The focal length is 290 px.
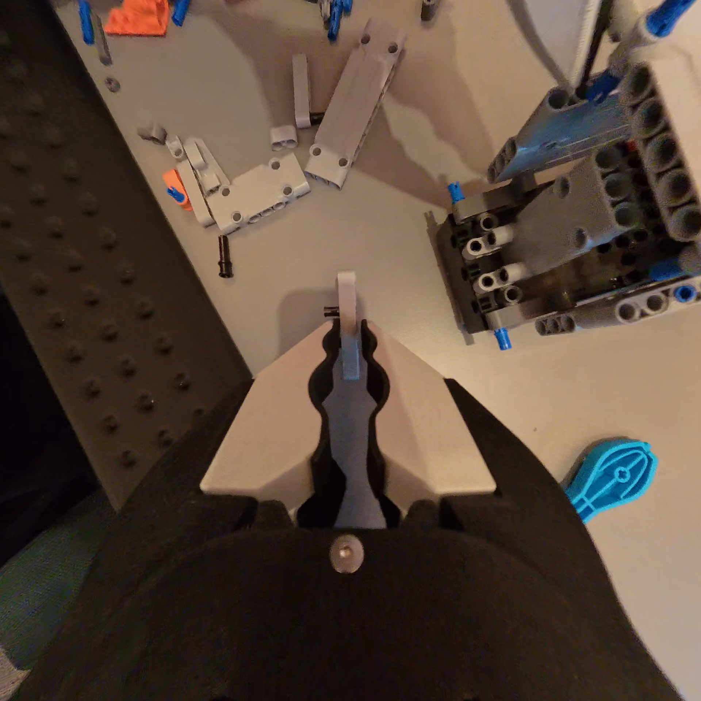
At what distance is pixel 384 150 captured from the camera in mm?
167

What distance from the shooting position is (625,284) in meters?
0.093

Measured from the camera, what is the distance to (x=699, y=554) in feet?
0.490

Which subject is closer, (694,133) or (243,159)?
(694,133)

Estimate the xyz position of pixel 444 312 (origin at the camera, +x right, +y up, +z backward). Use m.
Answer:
(0.052, 0.021, -0.163)

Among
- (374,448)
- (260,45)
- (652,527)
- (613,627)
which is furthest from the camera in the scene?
(260,45)

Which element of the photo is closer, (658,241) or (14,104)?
(658,241)

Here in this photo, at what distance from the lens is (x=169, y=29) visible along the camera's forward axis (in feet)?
0.585

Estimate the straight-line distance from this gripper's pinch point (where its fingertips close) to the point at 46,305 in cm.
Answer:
16.8

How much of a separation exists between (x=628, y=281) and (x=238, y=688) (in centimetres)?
13.0

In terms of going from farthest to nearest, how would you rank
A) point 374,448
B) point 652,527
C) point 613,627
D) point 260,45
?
point 260,45
point 652,527
point 374,448
point 613,627

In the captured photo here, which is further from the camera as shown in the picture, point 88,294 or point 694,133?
point 88,294

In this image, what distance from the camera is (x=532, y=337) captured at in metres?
0.158

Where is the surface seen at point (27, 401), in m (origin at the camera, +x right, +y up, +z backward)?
(-0.215, -0.034, -0.196)

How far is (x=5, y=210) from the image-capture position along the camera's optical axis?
0.164 metres

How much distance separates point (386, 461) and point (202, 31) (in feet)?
0.857

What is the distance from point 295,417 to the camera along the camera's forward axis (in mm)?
80

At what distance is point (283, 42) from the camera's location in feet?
0.565

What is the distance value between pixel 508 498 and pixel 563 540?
1.0 centimetres

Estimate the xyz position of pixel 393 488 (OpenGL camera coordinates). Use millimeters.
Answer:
(11, -34, -72)

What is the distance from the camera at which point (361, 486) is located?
0.545 feet

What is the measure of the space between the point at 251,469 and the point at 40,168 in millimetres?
218

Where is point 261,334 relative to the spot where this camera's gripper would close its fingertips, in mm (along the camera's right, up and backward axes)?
(-53, -6, -20)

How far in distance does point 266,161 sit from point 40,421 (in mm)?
234

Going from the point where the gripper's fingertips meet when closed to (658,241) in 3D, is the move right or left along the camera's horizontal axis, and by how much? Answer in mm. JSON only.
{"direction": "right", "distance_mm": 85}

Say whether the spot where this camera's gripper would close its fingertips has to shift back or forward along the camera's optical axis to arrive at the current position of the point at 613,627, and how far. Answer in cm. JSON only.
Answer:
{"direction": "back", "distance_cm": 10.8}

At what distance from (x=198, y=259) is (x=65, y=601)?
350 mm
